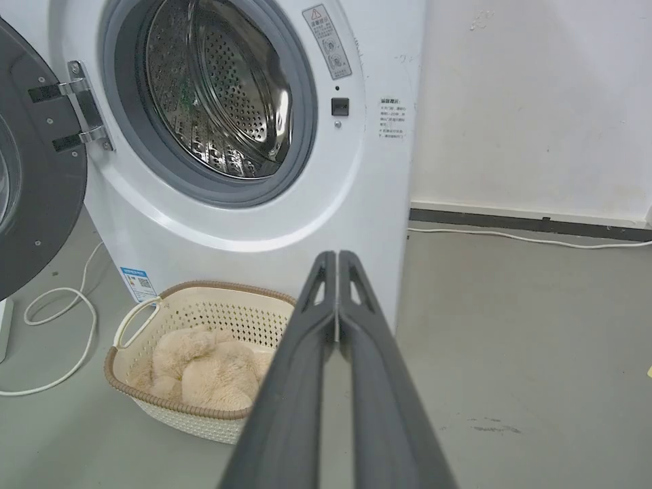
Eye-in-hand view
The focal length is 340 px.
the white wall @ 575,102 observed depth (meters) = 0.78
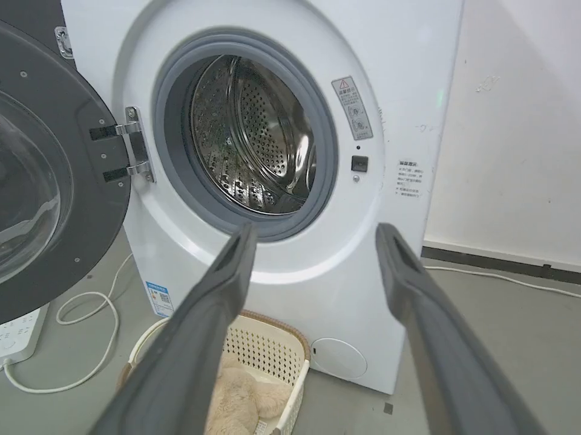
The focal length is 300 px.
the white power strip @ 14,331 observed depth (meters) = 0.78
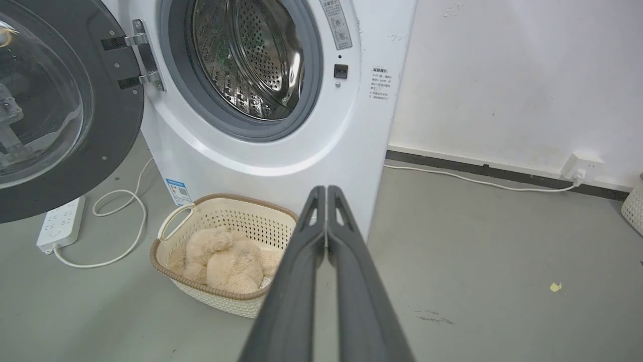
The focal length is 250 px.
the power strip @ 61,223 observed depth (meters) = 0.73
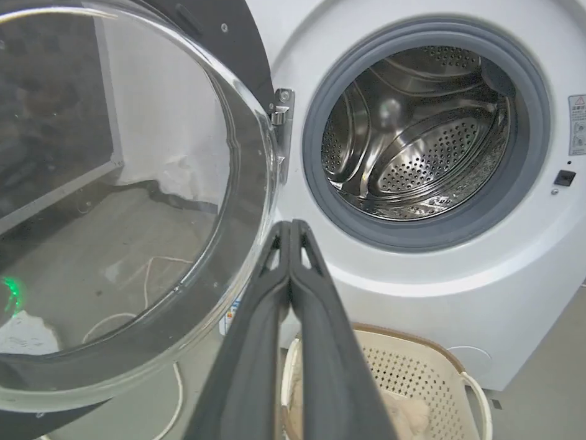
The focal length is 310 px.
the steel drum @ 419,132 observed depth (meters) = 0.77
